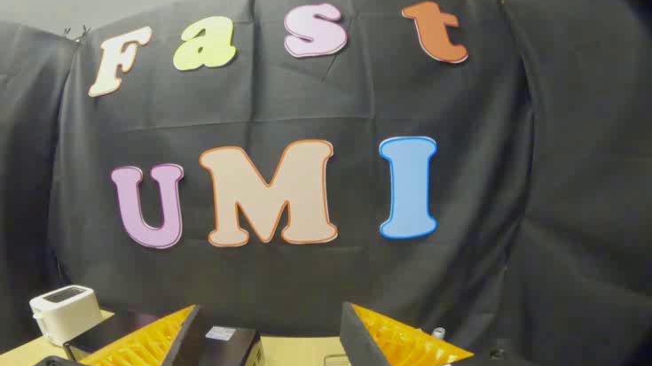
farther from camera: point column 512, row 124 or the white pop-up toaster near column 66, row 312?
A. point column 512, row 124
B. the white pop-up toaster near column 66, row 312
A
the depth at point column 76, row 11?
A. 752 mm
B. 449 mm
A
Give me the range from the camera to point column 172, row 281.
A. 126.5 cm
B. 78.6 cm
B
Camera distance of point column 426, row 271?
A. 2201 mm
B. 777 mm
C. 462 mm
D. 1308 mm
B
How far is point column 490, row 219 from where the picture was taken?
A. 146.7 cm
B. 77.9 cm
B
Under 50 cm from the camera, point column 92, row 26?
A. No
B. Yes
A
